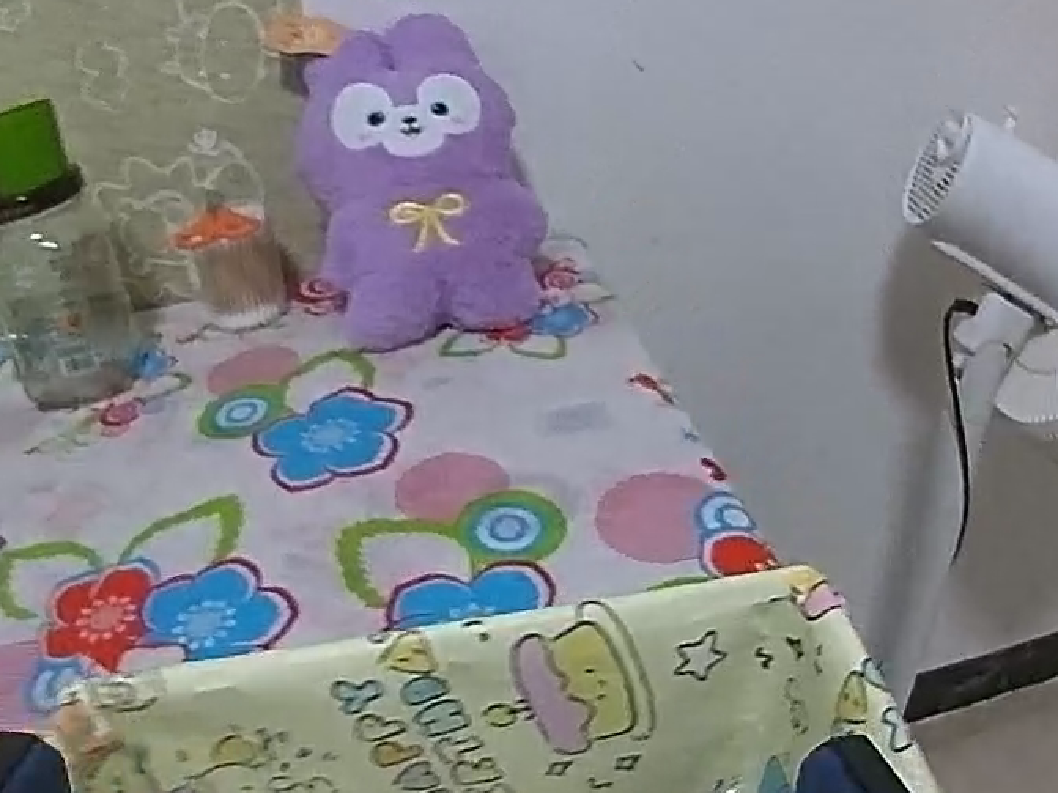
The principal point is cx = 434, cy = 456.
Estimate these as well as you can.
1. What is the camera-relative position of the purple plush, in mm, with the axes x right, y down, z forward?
(2, -149, 548)
